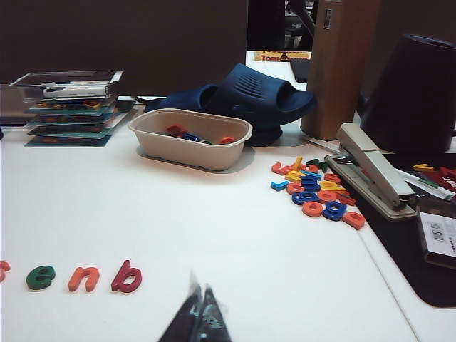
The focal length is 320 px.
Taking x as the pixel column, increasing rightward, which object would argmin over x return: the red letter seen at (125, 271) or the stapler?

the red letter

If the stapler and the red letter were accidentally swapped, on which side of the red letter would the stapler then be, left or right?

left

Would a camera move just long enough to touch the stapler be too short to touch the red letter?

no

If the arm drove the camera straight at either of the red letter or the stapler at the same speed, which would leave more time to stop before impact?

the stapler

